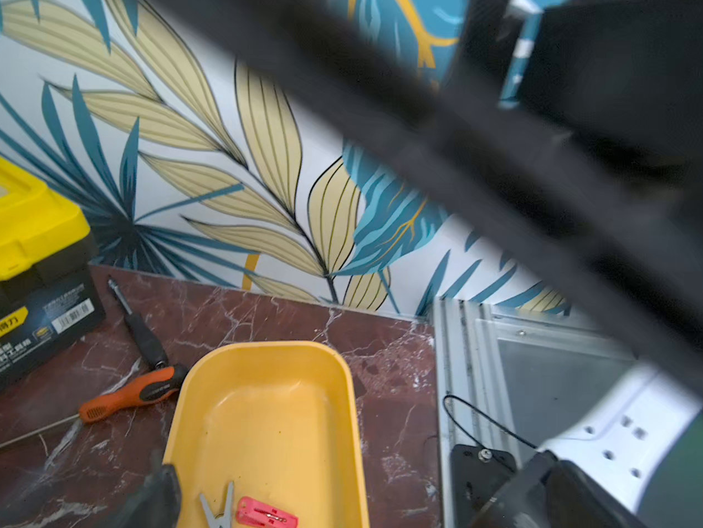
> vertical offset, wrist-cam image, gripper line to the red clothespin
No need to be exact.
245 millimeters down.
> Operator question: is the red clothespin to the gripper's left in this view? Write 1 for yes and 0 for no.
1
> How much further along its pointing direction must the tool tip go to reach the level of the red clothespin? No need to be exact.
138 millimeters.
